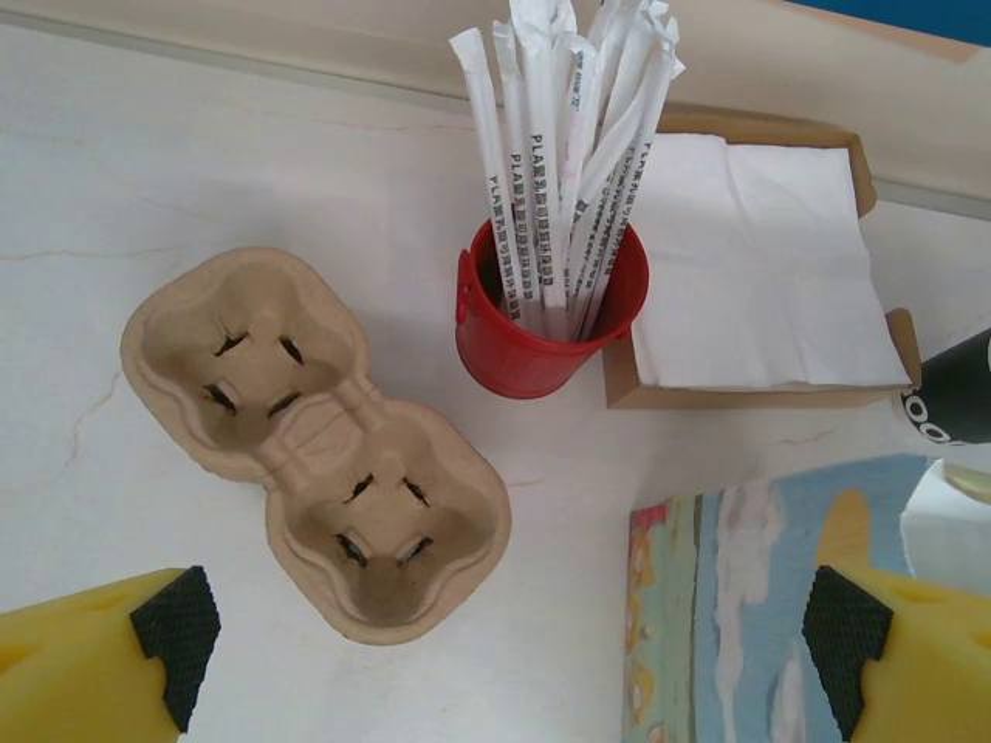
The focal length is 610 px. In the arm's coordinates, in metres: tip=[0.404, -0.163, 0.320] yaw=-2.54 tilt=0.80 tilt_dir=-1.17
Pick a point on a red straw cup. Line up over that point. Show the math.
Red straw cup: pixel (514, 362)
Going straight down, the gripper lands at: (417, 587)
Offset right in the picture ≈ 0.053 m
Offset up in the picture ≈ 0.123 m
Picture right, in the arm's axes = (cos(yaw), sin(yaw)) = (cos(-2.54), sin(-2.54)) = (-0.824, -0.566)
Picture up, in the arm's axes = (-sin(yaw), cos(yaw)) = (0.566, -0.824)
Move = offset right × picture right + offset up × picture up = 0.053 × (-0.824, -0.566) + 0.123 × (0.566, -0.824) = (0.026, -0.131) m
Goal = tip + move = (0.404, -0.163) + (0.026, -0.131) = (0.430, -0.294) m
Distance to move = √(0.026² + (-0.131)²) = 0.134 m
Lined up to begin with (within 0.02 m)? 0.134 ≥ 0.02, so no
